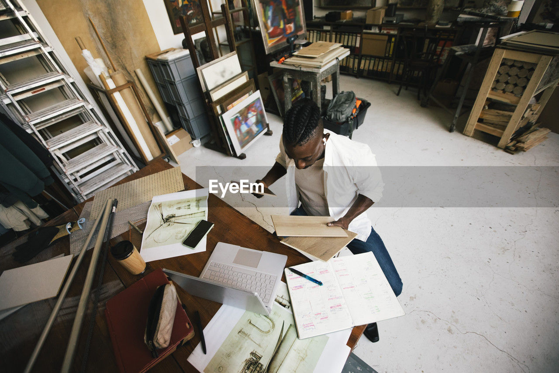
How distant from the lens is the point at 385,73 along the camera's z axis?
4.30m

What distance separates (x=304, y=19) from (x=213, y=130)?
6.74 ft

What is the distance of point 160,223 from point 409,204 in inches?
82.1

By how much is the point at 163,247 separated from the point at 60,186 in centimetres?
197

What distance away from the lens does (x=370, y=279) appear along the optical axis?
3.18 ft

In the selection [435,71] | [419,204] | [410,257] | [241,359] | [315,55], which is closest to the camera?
[241,359]

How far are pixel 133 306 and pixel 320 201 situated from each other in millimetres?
998

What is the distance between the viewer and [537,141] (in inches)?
104

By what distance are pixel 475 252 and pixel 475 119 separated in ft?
5.89

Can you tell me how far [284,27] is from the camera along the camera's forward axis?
3232mm

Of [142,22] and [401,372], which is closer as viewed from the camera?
[401,372]

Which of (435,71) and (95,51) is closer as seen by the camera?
(95,51)

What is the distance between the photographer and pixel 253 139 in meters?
3.08

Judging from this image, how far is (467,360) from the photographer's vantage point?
139cm

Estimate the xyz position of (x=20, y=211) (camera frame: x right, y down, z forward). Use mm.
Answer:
(-2049, 201, 1937)

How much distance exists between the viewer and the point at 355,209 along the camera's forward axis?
1.26m

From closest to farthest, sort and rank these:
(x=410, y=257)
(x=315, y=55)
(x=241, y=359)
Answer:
(x=241, y=359) < (x=410, y=257) < (x=315, y=55)

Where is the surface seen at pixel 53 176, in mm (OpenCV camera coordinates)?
(-2046, -87, 2215)

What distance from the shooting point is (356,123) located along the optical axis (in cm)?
308

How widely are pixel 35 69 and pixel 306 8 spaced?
4.14 m

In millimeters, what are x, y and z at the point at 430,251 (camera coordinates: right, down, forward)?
(1181, 506, 1914)

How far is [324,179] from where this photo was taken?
1.28m

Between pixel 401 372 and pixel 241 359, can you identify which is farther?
pixel 401 372
